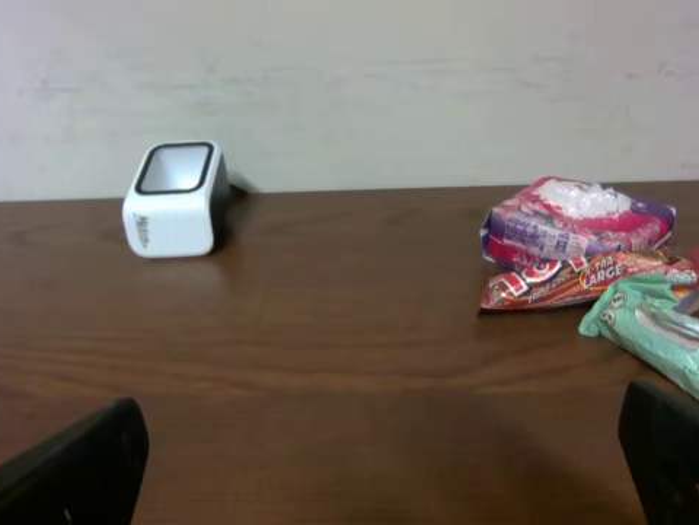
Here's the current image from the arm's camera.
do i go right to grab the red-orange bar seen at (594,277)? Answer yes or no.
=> yes
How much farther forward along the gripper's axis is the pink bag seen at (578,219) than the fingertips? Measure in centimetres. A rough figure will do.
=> Estimated 29 centimetres.
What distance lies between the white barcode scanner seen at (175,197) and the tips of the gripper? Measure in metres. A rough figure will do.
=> About 0.42 metres straight-line.
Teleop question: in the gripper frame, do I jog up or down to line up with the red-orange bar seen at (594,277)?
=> The gripper should go down.
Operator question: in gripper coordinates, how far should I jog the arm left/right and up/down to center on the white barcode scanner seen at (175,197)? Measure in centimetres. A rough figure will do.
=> You'd move 19 centimetres left and 6 centimetres down.
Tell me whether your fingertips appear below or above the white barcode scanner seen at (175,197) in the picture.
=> The fingertips appear below the white barcode scanner seen at (175,197) in the picture.
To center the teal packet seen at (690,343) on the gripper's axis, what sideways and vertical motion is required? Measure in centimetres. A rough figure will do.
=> It's 19 centimetres right and 9 centimetres down in the gripper's frame.
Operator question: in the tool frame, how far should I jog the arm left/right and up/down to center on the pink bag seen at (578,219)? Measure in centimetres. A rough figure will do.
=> In the tool frame, pointing the fingers straight at the pink bag seen at (578,219) calls for a shift of 17 centimetres right and 6 centimetres down.
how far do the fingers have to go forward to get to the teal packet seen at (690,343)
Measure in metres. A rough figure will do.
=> Approximately 0.17 metres.
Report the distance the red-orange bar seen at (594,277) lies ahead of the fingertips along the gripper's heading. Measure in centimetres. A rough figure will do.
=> Roughly 24 centimetres ahead of the tips.
